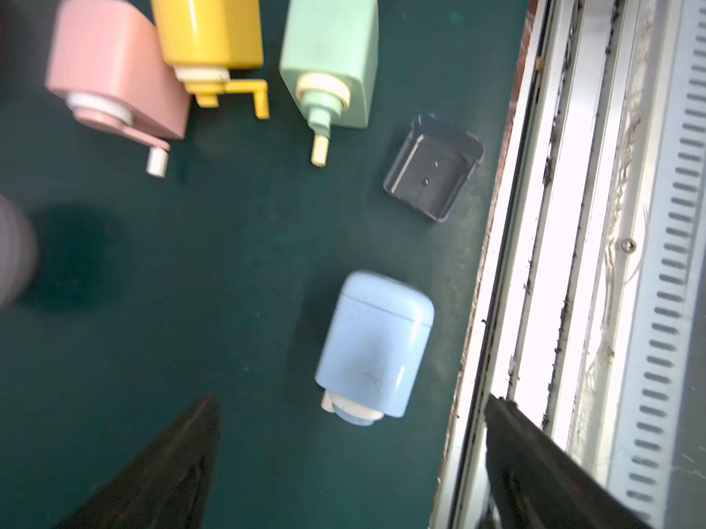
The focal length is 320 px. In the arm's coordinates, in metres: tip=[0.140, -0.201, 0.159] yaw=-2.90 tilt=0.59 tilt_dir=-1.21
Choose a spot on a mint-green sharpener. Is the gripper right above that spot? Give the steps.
Mint-green sharpener: pixel (330, 49)
Where the gripper would land: (367, 356)
Offset right in the picture ≈ -0.020 m
Offset up in the picture ≈ 0.165 m
Picture right, in the arm's axes = (cos(yaw), sin(yaw)) = (cos(-2.90), sin(-2.90)) = (-0.971, -0.239)
Picture up, in the arm's axes = (-sin(yaw), cos(yaw)) = (0.239, -0.971)
Move = offset right × picture right + offset up × picture up = -0.020 × (-0.971, -0.239) + 0.165 × (0.239, -0.971) = (0.059, -0.155) m
Goal = tip + move = (0.140, -0.201) + (0.059, -0.155) = (0.199, -0.356) m
Length of the move = √(0.059² + (-0.155)²) = 0.166 m
Lined up (within 0.02 m)? 0.166 ≥ 0.02, so no
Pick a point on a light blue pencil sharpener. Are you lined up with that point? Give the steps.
Light blue pencil sharpener: pixel (377, 338)
Where the gripper would land: (367, 356)
Offset right in the picture ≈ 0.005 m
Offset up in the picture ≈ 0.009 m
Picture right, in the arm's axes = (cos(yaw), sin(yaw)) = (cos(-2.90), sin(-2.90)) = (-0.971, -0.239)
Picture up, in the arm's axes = (-sin(yaw), cos(yaw)) = (0.239, -0.971)
Move = offset right × picture right + offset up × picture up = 0.005 × (-0.971, -0.239) + 0.009 × (0.239, -0.971) = (-0.003, -0.010) m
Goal = tip + move = (0.140, -0.201) + (-0.003, -0.010) = (0.137, -0.211) m
Length of the move = √((-0.003)² + (-0.010)²) = 0.010 m
Lined up (within 0.02 m)? 0.010 < 0.02, so yes
